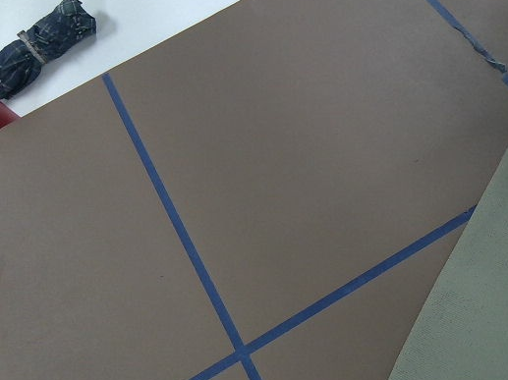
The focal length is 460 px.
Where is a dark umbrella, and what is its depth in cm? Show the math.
Position in the image: (62, 28)
Edge pixels: (26, 32), (49, 60)
Apparent size = sqrt((49 - 26)**2 + (60 - 32)**2) = 36 px
Physical size ~ 5.4 cm
Distance from the camera = focal length * physical size / apparent size = 460 * 5.4 / 36 = 69.0 cm
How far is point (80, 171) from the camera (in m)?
0.540
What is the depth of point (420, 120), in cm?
51.3
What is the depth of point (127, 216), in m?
0.512
